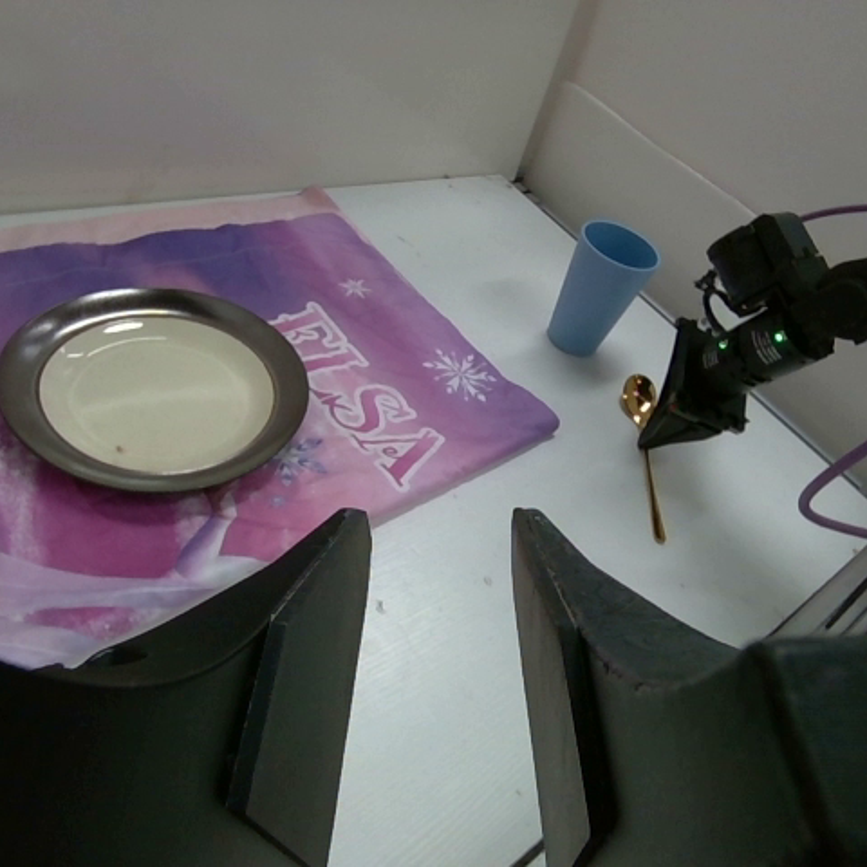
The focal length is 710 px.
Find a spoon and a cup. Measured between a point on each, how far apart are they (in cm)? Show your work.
Spoon: pixel (636, 398), depth ≈ 74.5 cm
Cup: pixel (613, 266), depth ≈ 69.0 cm
Gap in the image plane ≈ 13.0 cm
Depth gap = 74.5 - 69.0 = 5.5 cm
Total distance = sqrt(gap in the image plane^2 + depth gap^2) = sqrt(13.0^2 + 5.5^2) = 14.1 cm
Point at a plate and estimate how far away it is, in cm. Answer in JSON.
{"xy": [143, 389], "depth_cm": 55.5}
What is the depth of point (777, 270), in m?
0.530
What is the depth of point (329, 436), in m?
0.584
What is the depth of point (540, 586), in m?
0.099
